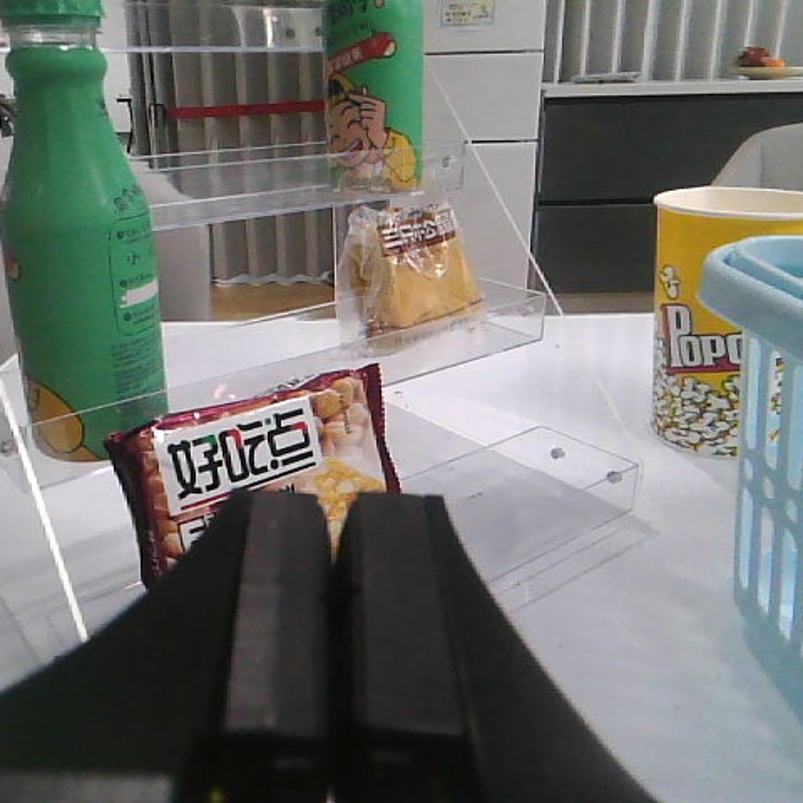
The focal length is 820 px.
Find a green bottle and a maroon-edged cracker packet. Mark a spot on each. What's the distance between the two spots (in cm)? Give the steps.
Green bottle: at (77, 251), depth: about 35.0 cm
Maroon-edged cracker packet: at (261, 470), depth: about 37.1 cm
Gap across the image: about 12.3 cm
Depth gap = 37.1 - 35.0 = 2.1 cm
Total distance = sqrt(gap across the image^2 + depth gap^2) = sqrt(12.3^2 + 2.1^2) = 12.5 cm
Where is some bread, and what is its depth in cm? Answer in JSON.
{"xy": [412, 270], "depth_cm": 49.6}
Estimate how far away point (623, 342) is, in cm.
84.4
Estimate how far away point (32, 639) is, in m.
0.42
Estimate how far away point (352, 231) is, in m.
0.51
